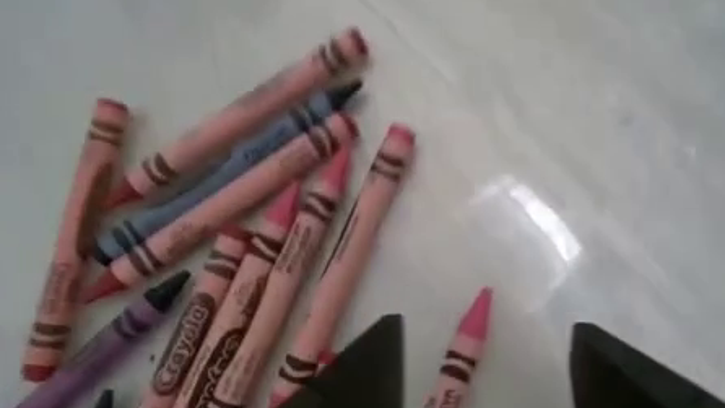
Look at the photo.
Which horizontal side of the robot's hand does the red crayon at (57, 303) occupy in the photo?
Left
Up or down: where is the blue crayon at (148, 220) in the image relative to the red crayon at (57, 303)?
Up
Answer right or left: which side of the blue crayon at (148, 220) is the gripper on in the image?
Right
